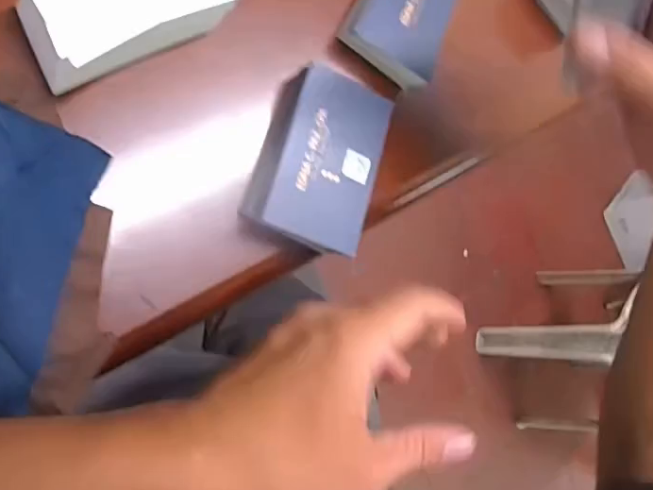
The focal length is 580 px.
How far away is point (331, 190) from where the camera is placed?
0.931ft

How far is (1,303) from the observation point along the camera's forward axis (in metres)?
0.215

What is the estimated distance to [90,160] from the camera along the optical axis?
0.248 m

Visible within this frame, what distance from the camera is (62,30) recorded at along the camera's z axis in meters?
0.205

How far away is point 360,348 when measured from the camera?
9.49 inches

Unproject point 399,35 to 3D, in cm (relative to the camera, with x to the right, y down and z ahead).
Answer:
(4.2, -11.9, 31.2)

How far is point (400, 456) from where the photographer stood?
239mm

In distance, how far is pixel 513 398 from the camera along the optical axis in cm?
136.9

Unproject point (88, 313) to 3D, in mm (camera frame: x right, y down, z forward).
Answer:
(-109, 33, 249)

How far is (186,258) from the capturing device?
37.5 cm

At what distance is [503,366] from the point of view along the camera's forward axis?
136.0 cm

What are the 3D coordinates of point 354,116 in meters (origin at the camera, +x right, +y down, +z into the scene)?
(0.014, -0.066, 0.294)
